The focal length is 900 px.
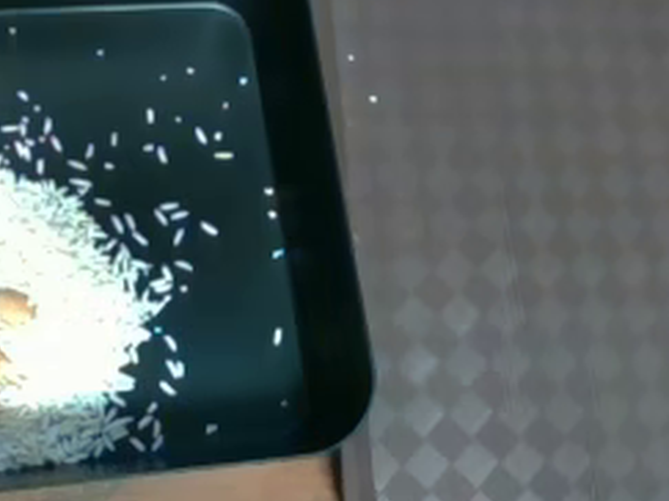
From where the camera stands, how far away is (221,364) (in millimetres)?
307

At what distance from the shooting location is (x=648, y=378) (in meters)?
0.355

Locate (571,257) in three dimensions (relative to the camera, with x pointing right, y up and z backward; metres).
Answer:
(0.086, -0.003, -0.360)

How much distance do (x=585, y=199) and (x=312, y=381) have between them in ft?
0.438

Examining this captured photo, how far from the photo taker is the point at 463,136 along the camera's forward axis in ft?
1.189

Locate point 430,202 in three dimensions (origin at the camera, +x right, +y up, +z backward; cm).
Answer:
(3.4, 1.8, -35.0)

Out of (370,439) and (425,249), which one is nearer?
(370,439)

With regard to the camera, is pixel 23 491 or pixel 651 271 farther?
pixel 651 271

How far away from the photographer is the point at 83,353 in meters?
0.291

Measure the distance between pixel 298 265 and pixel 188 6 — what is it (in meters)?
0.109

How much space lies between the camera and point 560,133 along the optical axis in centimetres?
37.6

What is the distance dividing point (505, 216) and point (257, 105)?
10.2 cm

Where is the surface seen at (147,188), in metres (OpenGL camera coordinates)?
(-0.067, 0.022, -0.316)

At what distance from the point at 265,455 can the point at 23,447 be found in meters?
0.081

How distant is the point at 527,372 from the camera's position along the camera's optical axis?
34.0 centimetres

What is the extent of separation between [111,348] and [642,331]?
0.198 m

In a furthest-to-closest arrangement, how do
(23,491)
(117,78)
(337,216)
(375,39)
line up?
(375,39) > (117,78) > (337,216) > (23,491)

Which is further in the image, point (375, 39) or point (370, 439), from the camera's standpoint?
point (375, 39)

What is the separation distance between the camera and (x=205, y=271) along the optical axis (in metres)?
0.314

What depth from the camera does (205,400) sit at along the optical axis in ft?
0.988

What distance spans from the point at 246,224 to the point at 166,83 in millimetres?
61

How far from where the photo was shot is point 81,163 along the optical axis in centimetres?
31.1

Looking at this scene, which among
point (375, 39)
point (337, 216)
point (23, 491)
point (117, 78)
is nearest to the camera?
point (23, 491)
